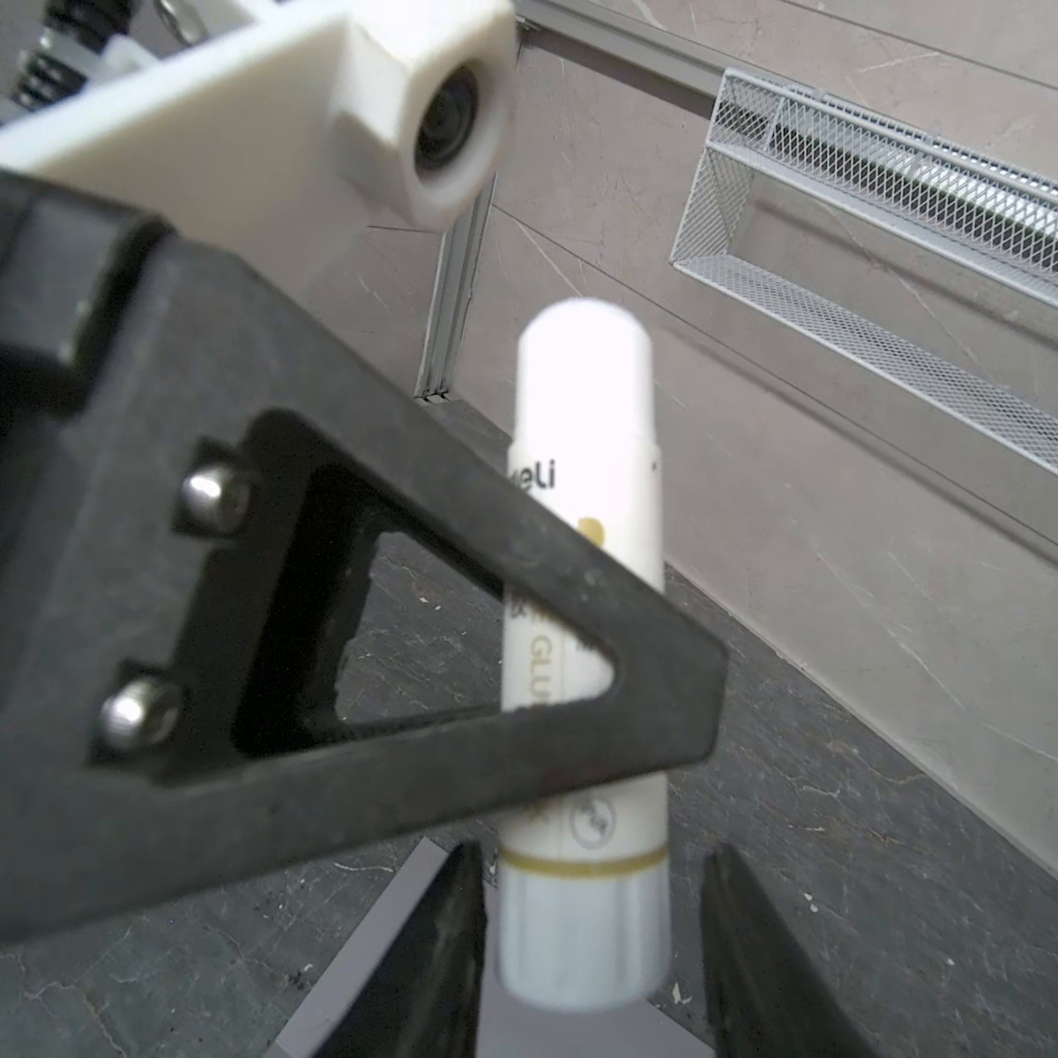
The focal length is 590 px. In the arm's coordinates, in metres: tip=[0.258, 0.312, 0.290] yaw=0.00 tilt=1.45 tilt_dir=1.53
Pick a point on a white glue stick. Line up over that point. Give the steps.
White glue stick: pixel (584, 846)
Spot straight below the gripper: (590, 868)
Error right in the image ≈ -0.007 m
Error up in the image ≈ -0.008 m (measured in the arm's xy plane; from this camera angle, the point appears above the landing spot)
Image right, in the arm's axes = (cos(yaw), sin(yaw)) = (cos(0.00), sin(0.00)) = (1.000, 0.000)
Image up, in the arm's axes = (-sin(yaw), cos(yaw)) = (0.000, 1.000)
Move = error right · image right + error up · image up = -0.007 · (1.000, 0.000) + (-0.008) · (0.000, 1.000) = (-0.007, -0.008) m
New position = tip + move = (0.258, 0.312) + (-0.007, -0.008) = (0.251, 0.304) m
Distance to move = √((-0.007)² + (-0.008)²) = 0.011 m
Already lined up (within 0.02 m)? 0.011 < 0.02, so yes
